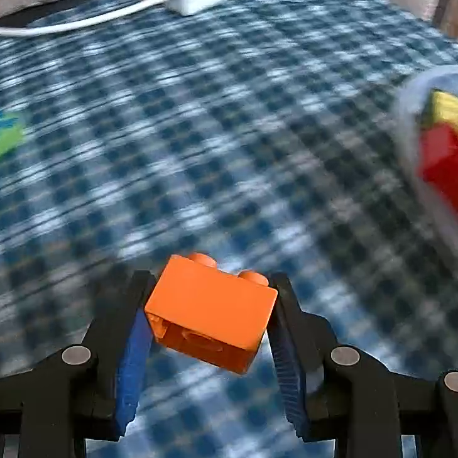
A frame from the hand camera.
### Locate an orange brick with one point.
(210, 311)

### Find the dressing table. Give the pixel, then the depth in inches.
Not found.

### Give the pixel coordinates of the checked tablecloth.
(207, 132)

